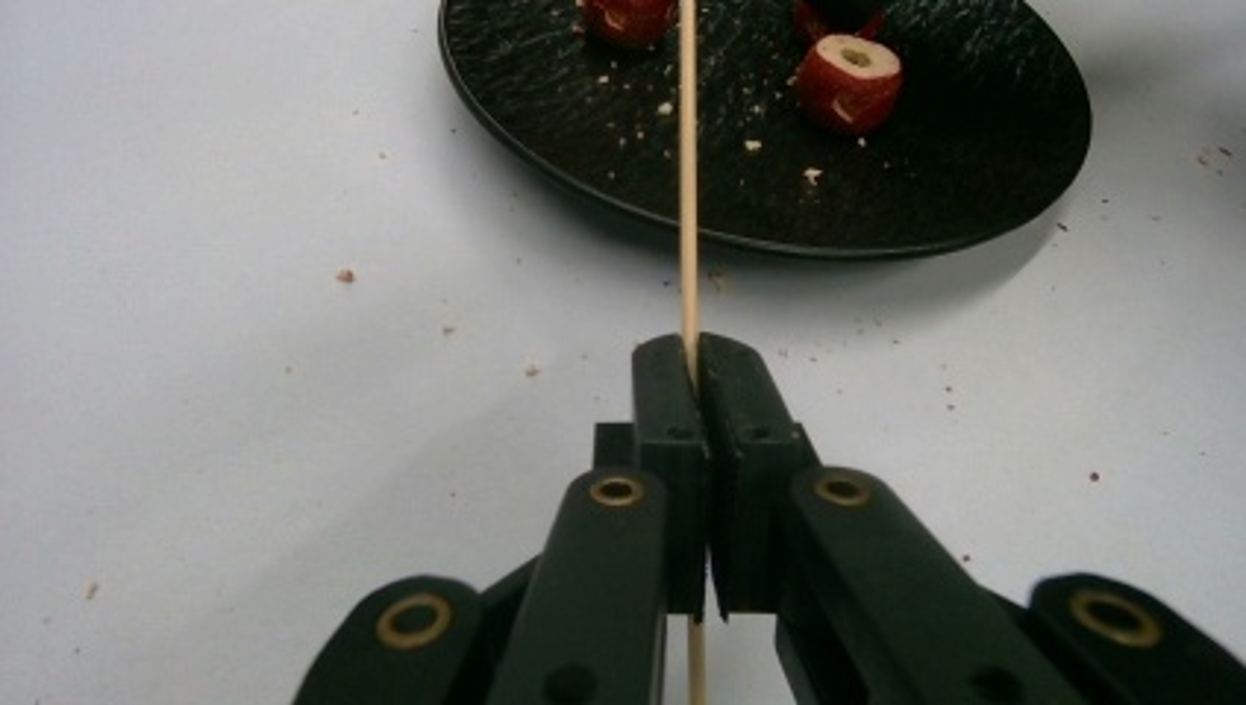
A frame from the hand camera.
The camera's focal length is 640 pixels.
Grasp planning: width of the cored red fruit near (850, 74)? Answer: about 3cm
